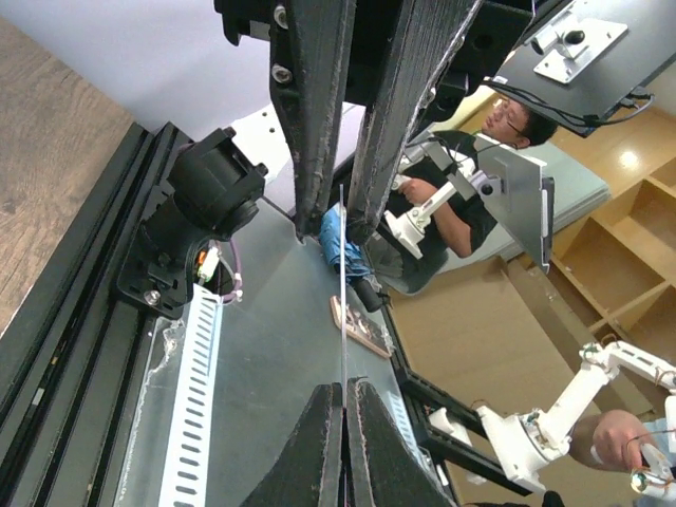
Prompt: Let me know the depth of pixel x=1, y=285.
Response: ~304 mm

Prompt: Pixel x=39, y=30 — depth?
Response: ~567 mm

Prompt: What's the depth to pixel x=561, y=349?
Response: ~3097 mm

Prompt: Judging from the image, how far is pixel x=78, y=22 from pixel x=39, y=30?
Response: ~52 mm

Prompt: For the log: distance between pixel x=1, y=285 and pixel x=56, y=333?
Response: ~51 mm

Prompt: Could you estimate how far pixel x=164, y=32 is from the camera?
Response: ~600 mm

